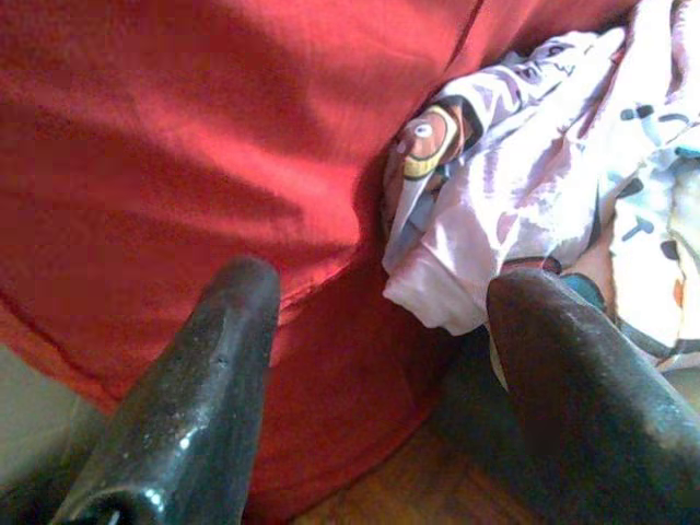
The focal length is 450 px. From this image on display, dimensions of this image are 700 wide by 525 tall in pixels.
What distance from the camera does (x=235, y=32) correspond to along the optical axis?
0.139 m

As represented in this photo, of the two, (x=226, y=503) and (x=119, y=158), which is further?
(x=119, y=158)

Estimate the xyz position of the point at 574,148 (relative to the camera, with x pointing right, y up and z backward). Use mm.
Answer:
(180, 89, -346)

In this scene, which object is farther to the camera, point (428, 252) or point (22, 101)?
point (428, 252)

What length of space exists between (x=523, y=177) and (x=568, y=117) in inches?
2.99

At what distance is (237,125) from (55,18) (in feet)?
0.228

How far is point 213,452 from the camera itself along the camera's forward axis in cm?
5.9

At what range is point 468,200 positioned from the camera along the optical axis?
0.340 metres

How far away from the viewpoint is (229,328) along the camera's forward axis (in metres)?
0.072

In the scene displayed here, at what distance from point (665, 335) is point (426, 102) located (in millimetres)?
237

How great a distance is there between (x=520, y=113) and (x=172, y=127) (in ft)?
1.025

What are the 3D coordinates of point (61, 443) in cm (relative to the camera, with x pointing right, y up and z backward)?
(-30.2, -19.3, -46.4)

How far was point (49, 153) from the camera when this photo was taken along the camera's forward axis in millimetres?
138

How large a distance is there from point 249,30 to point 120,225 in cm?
9.3

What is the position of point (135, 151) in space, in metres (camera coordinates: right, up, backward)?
(-0.073, 0.038, -0.152)

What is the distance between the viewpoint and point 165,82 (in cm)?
13.9

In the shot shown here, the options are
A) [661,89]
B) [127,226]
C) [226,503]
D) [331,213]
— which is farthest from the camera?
[661,89]

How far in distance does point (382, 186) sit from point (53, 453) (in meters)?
0.439

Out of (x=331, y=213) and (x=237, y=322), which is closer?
(x=237, y=322)

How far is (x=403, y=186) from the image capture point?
1.119ft

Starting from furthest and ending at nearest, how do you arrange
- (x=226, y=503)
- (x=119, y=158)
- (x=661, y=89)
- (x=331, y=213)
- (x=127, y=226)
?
(x=661, y=89)
(x=331, y=213)
(x=127, y=226)
(x=119, y=158)
(x=226, y=503)

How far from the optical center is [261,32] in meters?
0.146

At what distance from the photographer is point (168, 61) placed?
13.4cm
